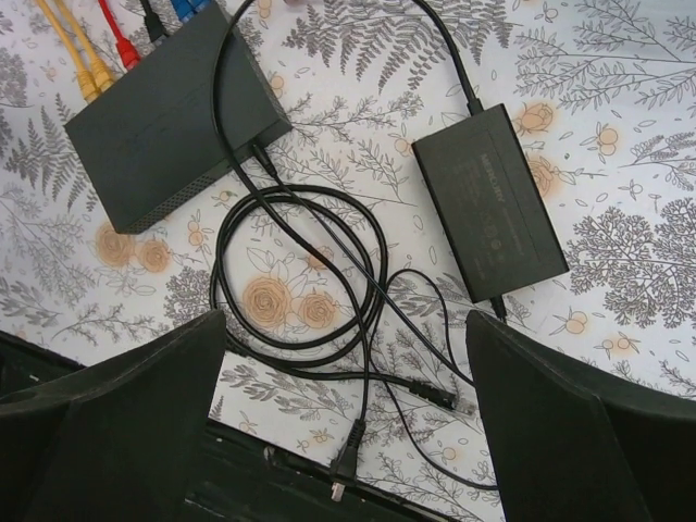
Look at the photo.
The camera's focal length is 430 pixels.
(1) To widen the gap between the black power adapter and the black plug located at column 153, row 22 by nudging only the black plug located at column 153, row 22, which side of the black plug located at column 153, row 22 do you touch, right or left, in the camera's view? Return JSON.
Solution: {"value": "right"}
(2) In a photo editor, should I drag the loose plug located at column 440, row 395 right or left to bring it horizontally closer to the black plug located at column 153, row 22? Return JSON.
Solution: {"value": "left"}
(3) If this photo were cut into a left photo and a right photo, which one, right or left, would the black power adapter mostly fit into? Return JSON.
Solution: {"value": "right"}
